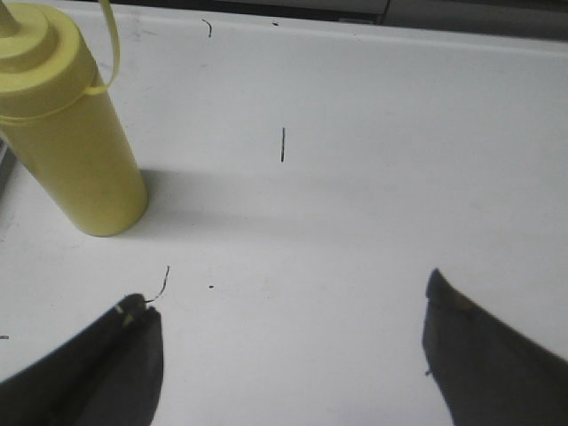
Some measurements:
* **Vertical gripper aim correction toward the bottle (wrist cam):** Up.
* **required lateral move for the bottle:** Left.
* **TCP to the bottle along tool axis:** 13.0 cm.
